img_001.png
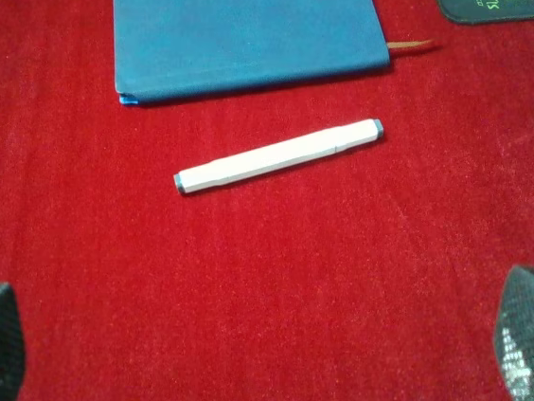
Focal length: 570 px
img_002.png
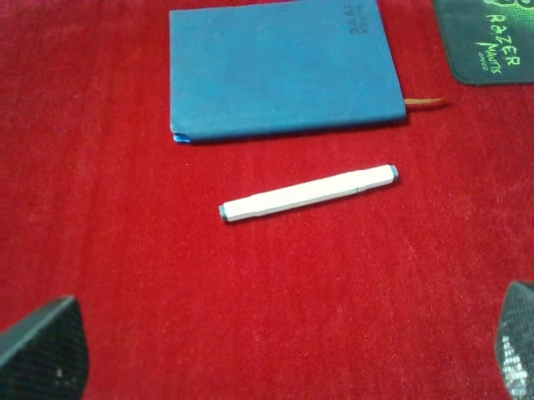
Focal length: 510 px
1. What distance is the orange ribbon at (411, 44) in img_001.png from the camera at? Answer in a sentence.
The range from the camera to the orange ribbon at (411, 44) in img_001.png is 44.6 centimetres.
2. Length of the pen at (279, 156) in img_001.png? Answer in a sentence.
The true length of the pen at (279, 156) in img_001.png, not its pixel size, is 15.2 centimetres.
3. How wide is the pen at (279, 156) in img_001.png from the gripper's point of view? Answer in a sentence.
From the image, the width of the pen at (279, 156) in img_001.png is estimated at 1.9 centimetres.
